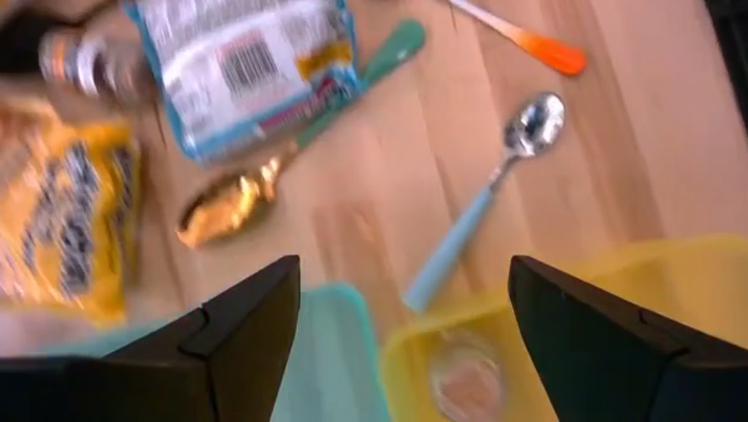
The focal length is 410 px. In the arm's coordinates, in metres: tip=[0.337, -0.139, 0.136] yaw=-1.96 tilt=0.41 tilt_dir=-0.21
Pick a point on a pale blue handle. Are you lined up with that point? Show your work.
Pale blue handle: at (440, 264)
Where the gripper would land: (406, 242)
Error right in the picture ≈ 0.022 m
Error up in the picture ≈ -0.014 m
Picture right, in the arm's axes = (cos(yaw), sin(yaw)) = (cos(-1.96), sin(-1.96)) = (-0.379, -0.925)
Picture up, in the arm's axes = (-sin(yaw), cos(yaw)) = (0.925, -0.379)
Move = error right × picture right + error up × picture up = 0.022 × (-0.379, -0.925) + (-0.014) × (0.925, -0.379) = (-0.021, -0.015) m
Goal = tip + move = (0.337, -0.139) + (-0.021, -0.015) = (0.316, -0.154) m
Length of the move = √((-0.021)² + (-0.015)²) = 0.026 m
Lined up (within 0.02 m)? 0.026 ≥ 0.02, so no
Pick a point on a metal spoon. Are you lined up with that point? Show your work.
Metal spoon: at (532, 129)
Where the gripper would land: (406, 242)
Error right in the picture ≈ 0.080 m
Error up in the picture ≈ 0.071 m
Picture right, in the arm's axes = (cos(yaw), sin(yaw)) = (cos(-1.96), sin(-1.96)) = (-0.379, -0.925)
Picture up, in the arm's axes = (-sin(yaw), cos(yaw)) = (0.925, -0.379)
Move = error right × picture right + error up × picture up = 0.080 × (-0.379, -0.925) + 0.071 × (0.925, -0.379) = (0.035, -0.101) m
Goal = tip + move = (0.337, -0.139) + (0.035, -0.101) = (0.372, -0.240) m
Length of the move = √(0.035² + (-0.101)²) = 0.107 m
Lined up (within 0.02 m)? 0.107 ≥ 0.02, so no
